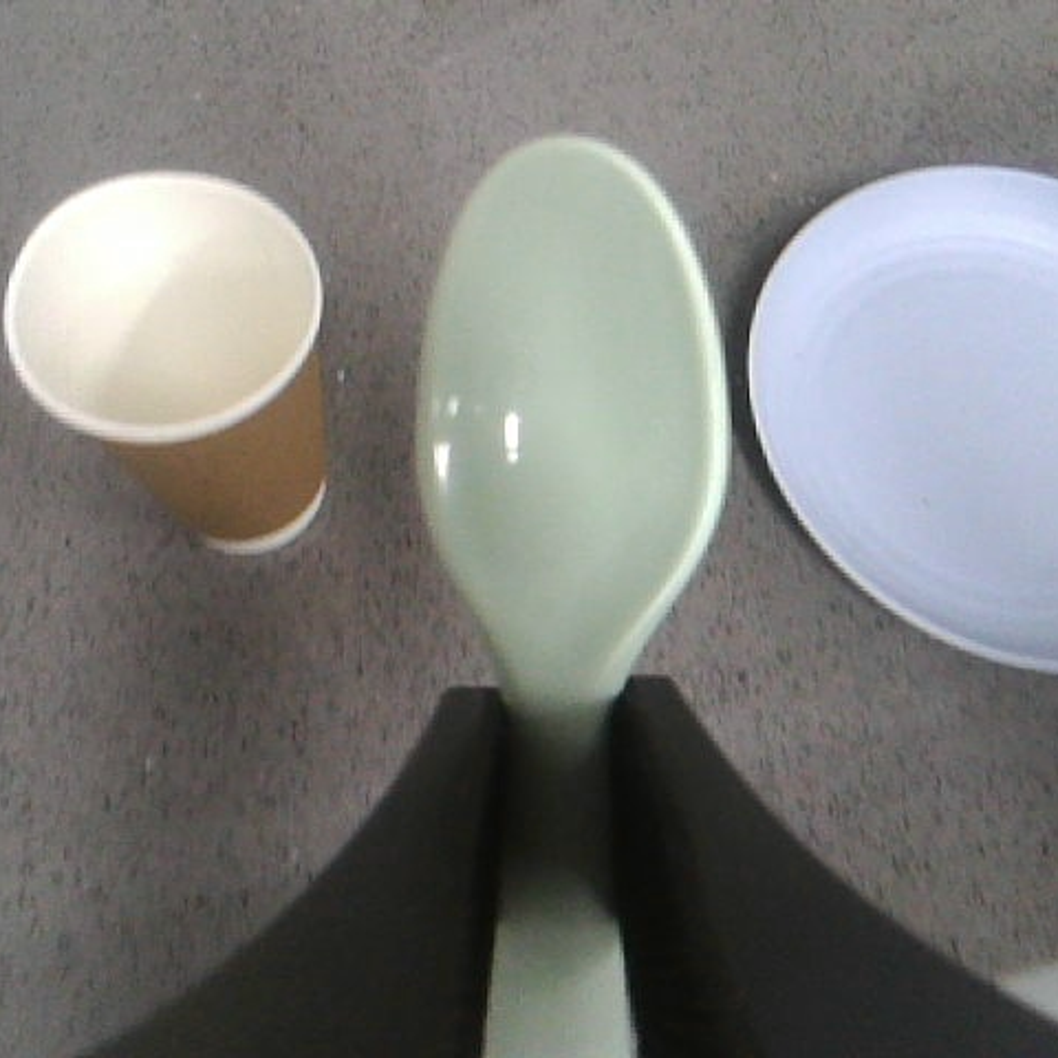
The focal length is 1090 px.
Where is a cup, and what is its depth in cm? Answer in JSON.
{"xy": [164, 298], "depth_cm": 37.0}
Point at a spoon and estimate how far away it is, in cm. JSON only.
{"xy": [569, 402], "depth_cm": 12.2}
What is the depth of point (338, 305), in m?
0.465
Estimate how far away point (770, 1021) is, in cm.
6.1
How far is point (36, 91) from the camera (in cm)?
50.2
